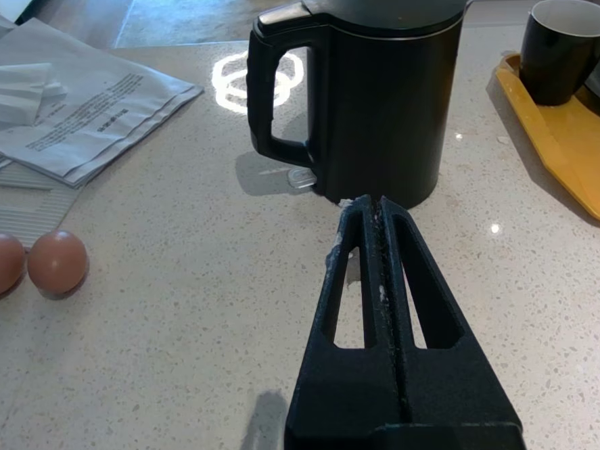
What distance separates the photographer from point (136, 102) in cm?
56.3

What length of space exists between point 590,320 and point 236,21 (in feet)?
7.991

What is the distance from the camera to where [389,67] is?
0.314m

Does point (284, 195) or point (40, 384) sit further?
point (284, 195)

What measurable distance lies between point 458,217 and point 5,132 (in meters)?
0.526

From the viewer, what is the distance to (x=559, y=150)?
431mm

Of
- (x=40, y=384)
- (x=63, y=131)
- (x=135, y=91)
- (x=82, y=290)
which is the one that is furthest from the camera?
(x=135, y=91)

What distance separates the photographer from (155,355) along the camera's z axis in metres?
0.353

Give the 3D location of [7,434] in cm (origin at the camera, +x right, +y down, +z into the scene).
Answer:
(-20.8, 14.9, 32.5)

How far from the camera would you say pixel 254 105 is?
1.165 feet

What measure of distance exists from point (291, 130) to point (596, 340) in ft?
1.238

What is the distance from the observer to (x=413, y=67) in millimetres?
315

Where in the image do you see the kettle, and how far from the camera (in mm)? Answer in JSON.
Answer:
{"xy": [381, 85], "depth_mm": 326}

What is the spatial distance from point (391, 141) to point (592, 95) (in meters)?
0.342

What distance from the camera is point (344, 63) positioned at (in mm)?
325

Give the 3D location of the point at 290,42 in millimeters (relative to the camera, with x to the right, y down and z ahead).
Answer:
(-6, -134, 322)

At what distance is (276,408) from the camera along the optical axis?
12.53 inches
